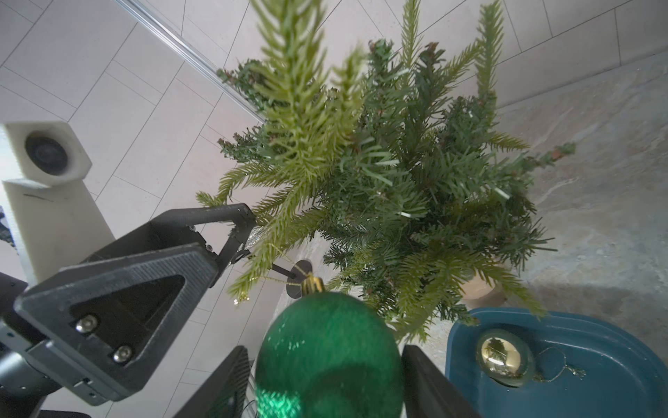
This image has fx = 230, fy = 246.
Input: What's the depth to point <440, 230> (meters)? Roughly is fine. Tell me briefly.
Output: 0.18 metres from the camera.
Input: How far does the camera sit from point <328, 195> (meters)? Roughly is fine. Tell me briefly.
Output: Estimated at 0.16 metres.
Input: Could you estimate how much farther point <85, 37> is from the camera than point <454, 119> (meters)? Roughly is fine. Tell me briefly.
Output: 0.40 metres farther.
Input: camera to point <384, 163> distance pls
Measure in meters. Roughly is fine. Tell me briefly.
Output: Approximately 0.12 metres.
Input: What is the depth value of point <592, 265> (meters)? Roughly is fine. Tell me briefly.
Output: Looks like 0.28 metres.
Input: I need the actual distance from point <530, 361> to point <384, 163>, not the on-screen one. Measure in meters. Roughly is fine. Tell me briefly.
Output: The distance is about 0.29 metres.
Input: Let me know whether point <530, 361> is farther from the camera than 0.5 metres.
Output: No
